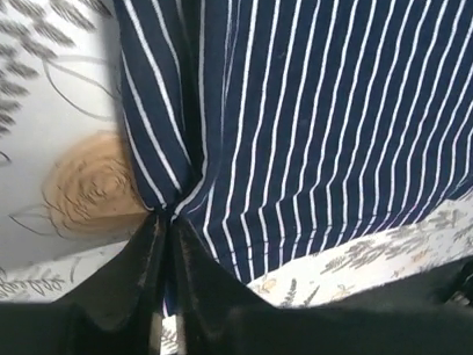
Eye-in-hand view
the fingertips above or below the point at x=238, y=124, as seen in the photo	below
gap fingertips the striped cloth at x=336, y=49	7.4 centimetres
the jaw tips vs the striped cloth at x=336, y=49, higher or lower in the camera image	lower
